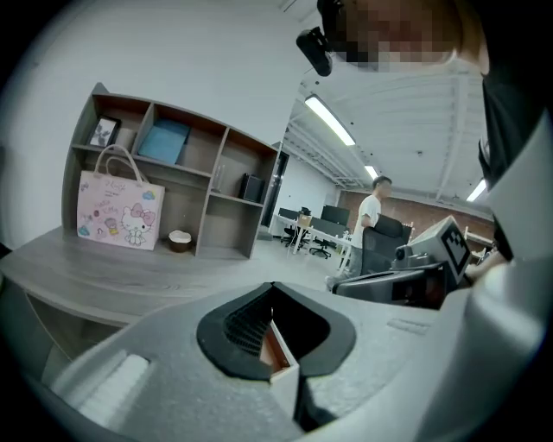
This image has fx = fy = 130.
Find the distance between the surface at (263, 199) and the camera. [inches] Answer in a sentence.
Relative to the camera, the surface at (263, 199) sits at a depth of 23.9 in.
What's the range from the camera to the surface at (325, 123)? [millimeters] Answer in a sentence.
Looking through the camera, the surface at (325, 123) is about 2169 mm away.
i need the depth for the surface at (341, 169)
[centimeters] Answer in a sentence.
In this image, the depth of the surface at (341, 169) is roughly 386.0 cm.
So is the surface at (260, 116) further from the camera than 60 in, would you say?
no
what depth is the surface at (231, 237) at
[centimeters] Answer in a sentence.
The surface at (231, 237) is at a depth of 67.7 cm.
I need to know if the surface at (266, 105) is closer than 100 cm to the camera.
yes
